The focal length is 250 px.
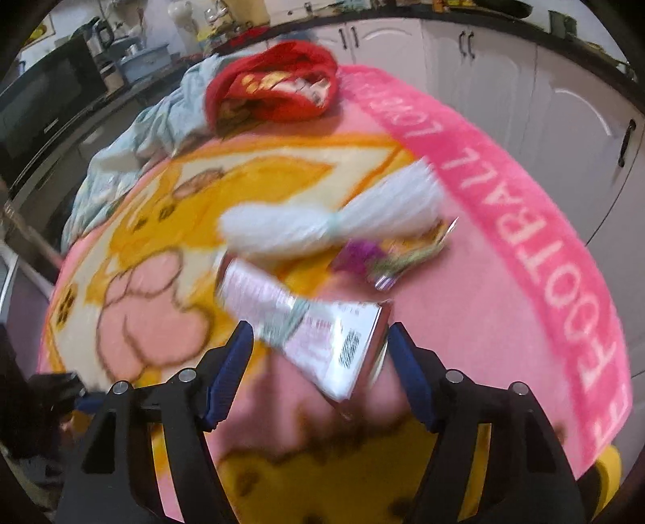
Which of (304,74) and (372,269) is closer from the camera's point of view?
(372,269)

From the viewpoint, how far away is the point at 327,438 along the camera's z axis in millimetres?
106

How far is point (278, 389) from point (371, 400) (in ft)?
0.171

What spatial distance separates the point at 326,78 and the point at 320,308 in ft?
0.916

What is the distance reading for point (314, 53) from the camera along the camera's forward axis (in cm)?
25.4

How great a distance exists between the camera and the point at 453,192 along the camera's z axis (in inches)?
6.91

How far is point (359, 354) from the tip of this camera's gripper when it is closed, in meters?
0.031

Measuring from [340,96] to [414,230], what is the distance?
12.83 inches

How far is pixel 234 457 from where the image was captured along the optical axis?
10.6 cm

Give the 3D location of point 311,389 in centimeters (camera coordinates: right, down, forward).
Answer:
(-0.5, 6.8, 12.3)

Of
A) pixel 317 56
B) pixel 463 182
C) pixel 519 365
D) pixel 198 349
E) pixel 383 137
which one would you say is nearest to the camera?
pixel 519 365

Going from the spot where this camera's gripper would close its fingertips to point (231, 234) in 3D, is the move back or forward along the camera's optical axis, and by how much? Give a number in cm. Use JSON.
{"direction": "forward", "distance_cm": 2.0}

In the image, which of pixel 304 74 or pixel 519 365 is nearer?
pixel 519 365

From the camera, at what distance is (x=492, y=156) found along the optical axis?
7.51 inches

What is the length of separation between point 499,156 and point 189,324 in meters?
0.327

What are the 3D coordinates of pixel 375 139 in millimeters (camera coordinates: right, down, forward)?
(59, -135, 238)

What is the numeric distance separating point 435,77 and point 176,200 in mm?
1414

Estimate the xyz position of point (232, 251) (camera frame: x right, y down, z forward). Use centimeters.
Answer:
(-5.7, -0.8, 15.5)

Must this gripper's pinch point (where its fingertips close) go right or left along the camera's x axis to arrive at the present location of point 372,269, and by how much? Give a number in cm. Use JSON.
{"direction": "right", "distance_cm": 2.6}

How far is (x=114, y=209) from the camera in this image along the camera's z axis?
34.1 cm

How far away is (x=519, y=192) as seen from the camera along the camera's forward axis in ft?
0.525

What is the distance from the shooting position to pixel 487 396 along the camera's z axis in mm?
61

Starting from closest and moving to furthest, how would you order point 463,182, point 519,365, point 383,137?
1. point 519,365
2. point 463,182
3. point 383,137

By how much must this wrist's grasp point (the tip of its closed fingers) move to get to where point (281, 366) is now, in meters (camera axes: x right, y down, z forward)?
(-0.023, 0.022, 0.005)

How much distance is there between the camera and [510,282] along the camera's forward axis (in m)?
0.125

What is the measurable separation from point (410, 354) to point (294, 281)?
94mm

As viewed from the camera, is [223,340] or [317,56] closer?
[223,340]
